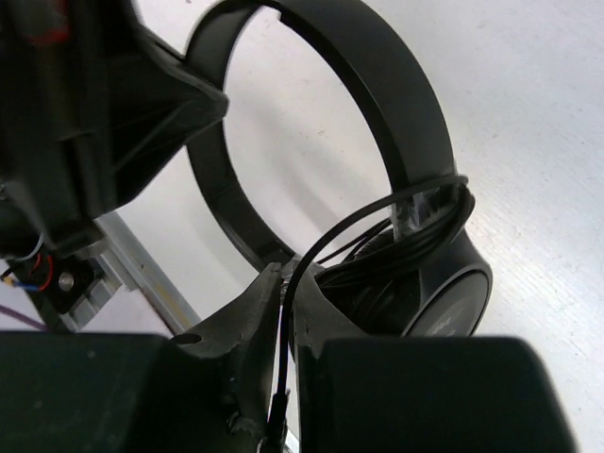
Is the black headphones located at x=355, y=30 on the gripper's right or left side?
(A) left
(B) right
B

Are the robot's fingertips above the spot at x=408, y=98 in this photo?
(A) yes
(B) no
B

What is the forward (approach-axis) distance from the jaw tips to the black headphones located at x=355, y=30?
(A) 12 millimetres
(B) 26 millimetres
B

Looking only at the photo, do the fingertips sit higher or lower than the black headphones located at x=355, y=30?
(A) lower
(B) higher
A

